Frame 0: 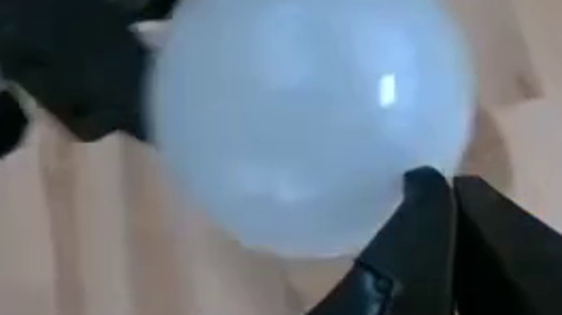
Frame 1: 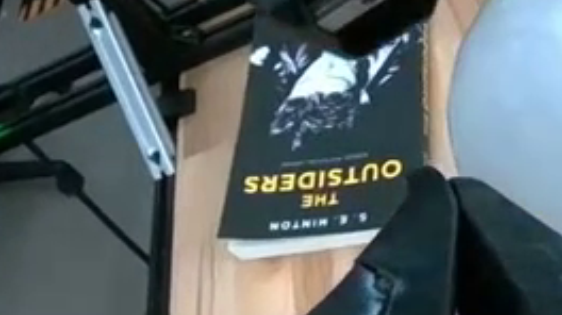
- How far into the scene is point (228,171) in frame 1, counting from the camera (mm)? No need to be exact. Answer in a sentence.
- Seen from the camera, point (228,171) in frame 1 lies at a depth of 504 millimetres.
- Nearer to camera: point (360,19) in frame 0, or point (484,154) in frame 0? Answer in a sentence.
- Of point (360,19) in frame 0 and point (484,154) in frame 0, the camera is closer to point (360,19) in frame 0.
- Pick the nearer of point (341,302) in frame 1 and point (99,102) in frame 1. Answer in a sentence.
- Comparing how far point (341,302) in frame 1 and point (99,102) in frame 1 are from the camera, the nearer is point (341,302) in frame 1.
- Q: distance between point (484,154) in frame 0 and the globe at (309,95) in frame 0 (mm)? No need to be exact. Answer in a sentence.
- The distance separating point (484,154) in frame 0 and the globe at (309,95) in frame 0 is roughly 287 millimetres.
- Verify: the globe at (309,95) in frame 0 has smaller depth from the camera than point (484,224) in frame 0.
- Nope
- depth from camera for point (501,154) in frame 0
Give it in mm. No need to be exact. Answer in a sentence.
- From where the picture was taken, point (501,154) in frame 0 is about 384 millimetres away.
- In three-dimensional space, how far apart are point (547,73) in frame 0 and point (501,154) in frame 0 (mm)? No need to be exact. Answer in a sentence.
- Between point (547,73) in frame 0 and point (501,154) in frame 0, the distance is 56 millimetres.
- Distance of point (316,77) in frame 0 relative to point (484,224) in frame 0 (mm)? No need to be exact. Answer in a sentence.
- The distance from point (484,224) in frame 0 to point (316,77) in frame 0 is 49 millimetres.
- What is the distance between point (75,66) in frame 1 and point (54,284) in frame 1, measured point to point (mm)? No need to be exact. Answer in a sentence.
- Between point (75,66) in frame 1 and point (54,284) in frame 1, the distance is 1192 millimetres.
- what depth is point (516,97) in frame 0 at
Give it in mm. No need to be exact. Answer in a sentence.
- The range from the camera to point (516,97) in frame 0 is 386 millimetres.
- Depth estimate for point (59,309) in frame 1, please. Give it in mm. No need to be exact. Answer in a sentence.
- Point (59,309) in frame 1 sits 1725 millimetres from the camera.
